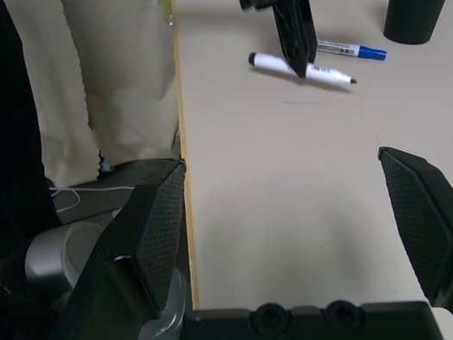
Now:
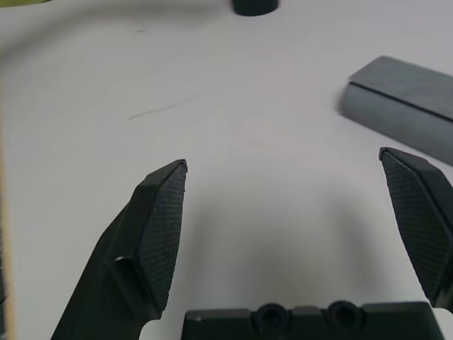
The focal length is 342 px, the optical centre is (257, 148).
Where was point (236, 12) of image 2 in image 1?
[385, 36]
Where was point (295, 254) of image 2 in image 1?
hidden
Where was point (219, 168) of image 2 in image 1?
[355, 166]
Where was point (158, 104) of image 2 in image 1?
[307, 97]
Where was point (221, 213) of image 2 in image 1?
[353, 203]
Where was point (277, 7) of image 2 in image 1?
[427, 41]
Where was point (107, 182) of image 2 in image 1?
[260, 147]
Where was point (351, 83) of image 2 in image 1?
out of view
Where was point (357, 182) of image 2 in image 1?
out of view
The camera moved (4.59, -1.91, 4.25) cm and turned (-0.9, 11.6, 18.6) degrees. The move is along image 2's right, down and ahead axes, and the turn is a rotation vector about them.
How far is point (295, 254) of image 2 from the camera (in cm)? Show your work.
In image 1: hidden, so can't triangulate
Depth by eye ≈ 17.1 cm
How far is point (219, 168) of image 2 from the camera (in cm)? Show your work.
In image 1: (355, 166)
Lens distortion: small
Corrected for the turn = (355, 166) rotated by (0.9, -11.6, -18.6) degrees = (284, 140)
Parallax in x = 284 − 219 = 65 px
Pixels from centre = 284 − 257 = 27 px
Depth = (focal length × move right − pixels from centre × move ahead) ÷ parallax = (342 × 4.59 − 27 × 4.25) ÷ 65 = (1569.78 − 114.75) ÷ 65 = 1455.03 ÷ 65 = 22.4 cm
